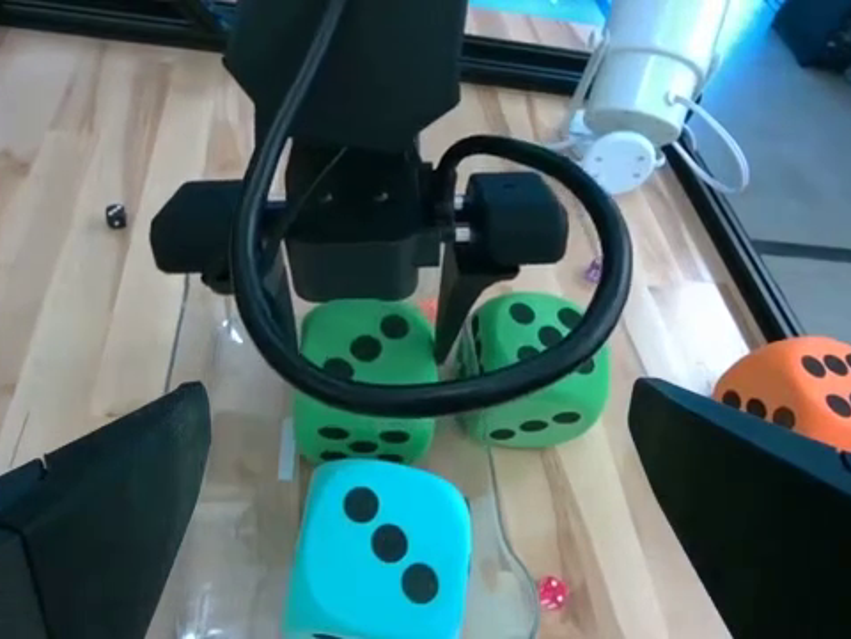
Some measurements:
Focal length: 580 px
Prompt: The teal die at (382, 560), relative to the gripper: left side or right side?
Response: My answer: left.

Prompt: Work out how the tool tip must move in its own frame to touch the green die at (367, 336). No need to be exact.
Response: It's 2 centimeters left, 7 centimeters down and 21 centimeters forward.

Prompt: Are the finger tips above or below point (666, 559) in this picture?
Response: In the picture, the finger tips are above point (666, 559).

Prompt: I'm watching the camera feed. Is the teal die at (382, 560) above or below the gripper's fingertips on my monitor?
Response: The teal die at (382, 560) appears below the gripper's fingertips in the image.

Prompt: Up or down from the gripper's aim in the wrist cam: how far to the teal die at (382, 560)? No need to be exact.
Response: Moving 14 centimeters down aligns it.

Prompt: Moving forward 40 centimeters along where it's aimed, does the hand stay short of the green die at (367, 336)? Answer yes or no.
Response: No.

